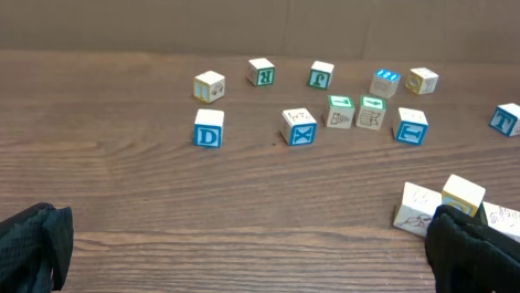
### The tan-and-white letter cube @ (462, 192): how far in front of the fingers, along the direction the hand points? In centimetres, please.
17.5

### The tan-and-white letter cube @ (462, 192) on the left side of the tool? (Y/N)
N

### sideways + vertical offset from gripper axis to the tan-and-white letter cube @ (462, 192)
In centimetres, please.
right: 19.9, down: 14.1

